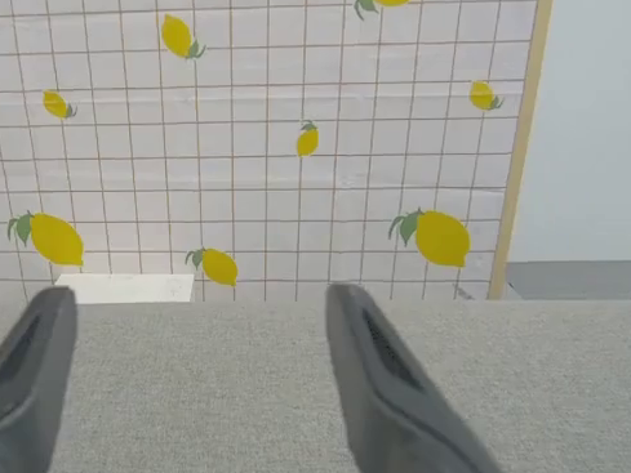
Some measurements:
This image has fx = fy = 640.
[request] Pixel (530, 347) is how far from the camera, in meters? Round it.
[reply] Depth: 0.43 m.
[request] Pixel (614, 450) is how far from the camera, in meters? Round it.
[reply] Depth: 0.34 m.
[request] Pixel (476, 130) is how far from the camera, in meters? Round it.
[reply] Depth: 0.97 m.
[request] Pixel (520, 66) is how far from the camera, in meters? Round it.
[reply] Depth: 0.94 m.
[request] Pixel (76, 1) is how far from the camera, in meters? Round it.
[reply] Depth: 0.82 m.
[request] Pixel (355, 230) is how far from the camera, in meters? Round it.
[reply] Depth: 1.01 m.
